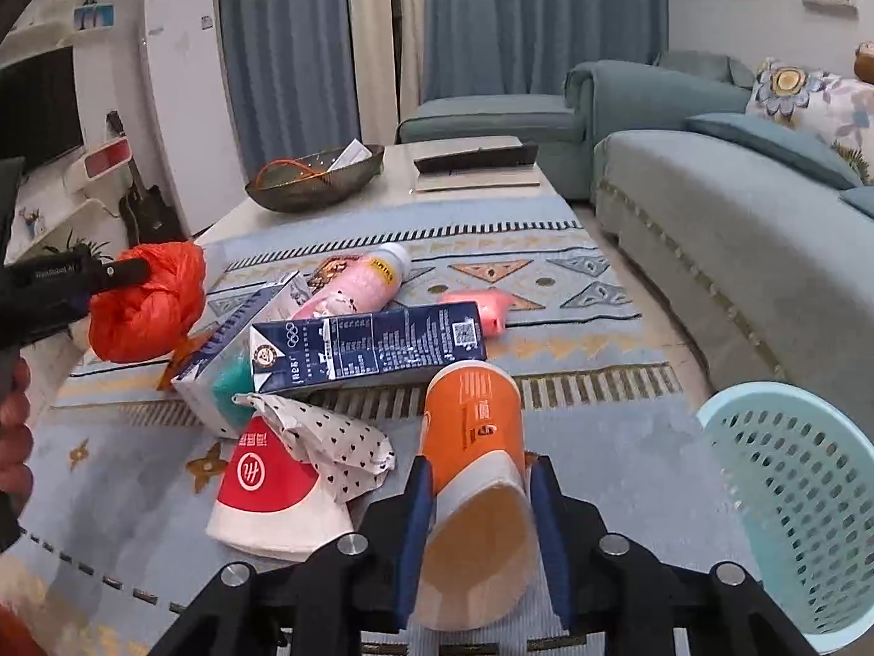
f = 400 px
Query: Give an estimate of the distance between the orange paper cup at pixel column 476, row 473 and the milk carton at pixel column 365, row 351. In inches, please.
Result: ~4.5 in
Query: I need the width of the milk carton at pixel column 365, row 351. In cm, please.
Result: ~4.0 cm
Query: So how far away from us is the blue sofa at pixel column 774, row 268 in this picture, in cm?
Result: ~50.5 cm
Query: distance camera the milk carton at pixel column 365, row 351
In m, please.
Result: ~0.205 m
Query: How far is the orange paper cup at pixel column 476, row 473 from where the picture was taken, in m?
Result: ~0.117 m
